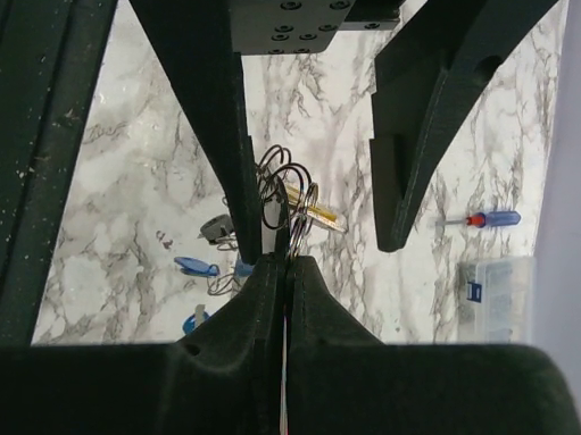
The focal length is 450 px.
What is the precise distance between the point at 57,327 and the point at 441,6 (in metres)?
0.393

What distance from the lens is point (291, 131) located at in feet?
1.618

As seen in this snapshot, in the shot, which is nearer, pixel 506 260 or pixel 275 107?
pixel 275 107

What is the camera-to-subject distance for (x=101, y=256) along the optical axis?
0.404 metres

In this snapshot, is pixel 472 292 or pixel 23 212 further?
pixel 472 292

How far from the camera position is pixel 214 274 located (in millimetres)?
457

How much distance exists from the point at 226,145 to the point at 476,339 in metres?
0.622

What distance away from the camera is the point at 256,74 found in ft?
1.538

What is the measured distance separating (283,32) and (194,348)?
11.5cm

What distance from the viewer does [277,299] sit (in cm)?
10.3

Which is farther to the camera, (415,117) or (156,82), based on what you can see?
(156,82)

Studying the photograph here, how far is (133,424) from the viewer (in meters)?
0.031

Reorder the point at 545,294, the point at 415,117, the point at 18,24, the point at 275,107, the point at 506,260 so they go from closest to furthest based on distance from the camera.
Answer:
1. the point at 415,117
2. the point at 18,24
3. the point at 275,107
4. the point at 506,260
5. the point at 545,294

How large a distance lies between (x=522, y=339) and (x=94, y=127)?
2.180 ft

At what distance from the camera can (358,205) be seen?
0.546m

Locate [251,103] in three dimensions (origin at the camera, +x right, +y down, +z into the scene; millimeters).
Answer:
(-40, -119, 468)

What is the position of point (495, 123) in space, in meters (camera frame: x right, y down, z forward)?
(0.319, -0.147, 0.675)

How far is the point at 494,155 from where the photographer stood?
677mm

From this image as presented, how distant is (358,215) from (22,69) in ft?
1.220

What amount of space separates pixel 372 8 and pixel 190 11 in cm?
8.9

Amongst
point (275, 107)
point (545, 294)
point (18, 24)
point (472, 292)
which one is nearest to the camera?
point (18, 24)

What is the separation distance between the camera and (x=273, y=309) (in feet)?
0.312

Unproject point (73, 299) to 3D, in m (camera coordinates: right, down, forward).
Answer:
(-0.188, 0.071, 0.394)
